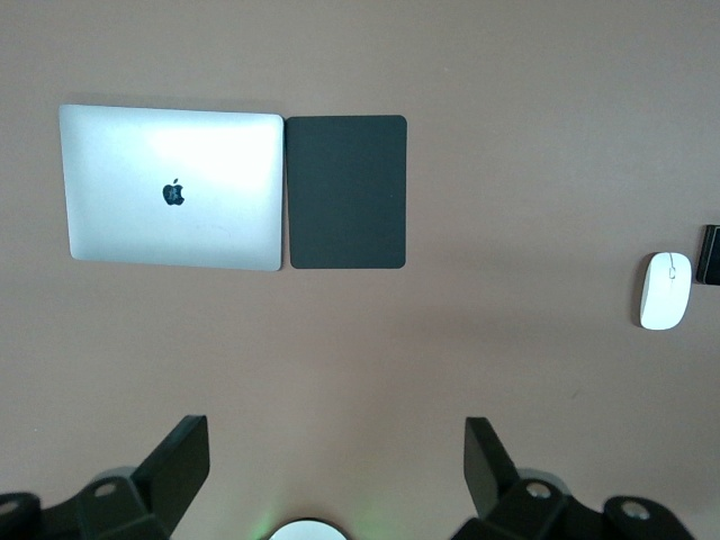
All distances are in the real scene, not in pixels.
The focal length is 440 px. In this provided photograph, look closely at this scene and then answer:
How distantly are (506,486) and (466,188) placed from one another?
1.722 feet

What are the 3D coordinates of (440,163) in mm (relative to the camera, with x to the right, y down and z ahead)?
(104, -151, 591)

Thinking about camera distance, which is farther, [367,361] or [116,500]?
[367,361]

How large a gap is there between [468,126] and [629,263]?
0.30 meters

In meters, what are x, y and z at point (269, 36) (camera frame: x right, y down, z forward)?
(-0.122, -0.309, 0.561)

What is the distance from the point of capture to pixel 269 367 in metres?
0.65

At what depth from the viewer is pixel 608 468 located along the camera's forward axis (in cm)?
68.2

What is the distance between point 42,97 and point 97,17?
5.11 inches

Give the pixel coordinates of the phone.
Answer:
[709,254]

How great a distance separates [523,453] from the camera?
678 millimetres

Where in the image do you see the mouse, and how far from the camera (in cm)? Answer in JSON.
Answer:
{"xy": [664, 290], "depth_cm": 59.9}

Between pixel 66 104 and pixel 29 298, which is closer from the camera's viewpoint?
pixel 66 104

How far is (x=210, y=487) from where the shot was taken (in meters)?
0.70

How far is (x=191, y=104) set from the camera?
579 mm

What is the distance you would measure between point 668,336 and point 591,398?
144 millimetres

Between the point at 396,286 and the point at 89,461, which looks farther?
the point at 89,461

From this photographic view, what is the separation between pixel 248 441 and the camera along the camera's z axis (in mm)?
679

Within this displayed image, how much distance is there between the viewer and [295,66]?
56.8 cm

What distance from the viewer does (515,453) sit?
67.8 centimetres
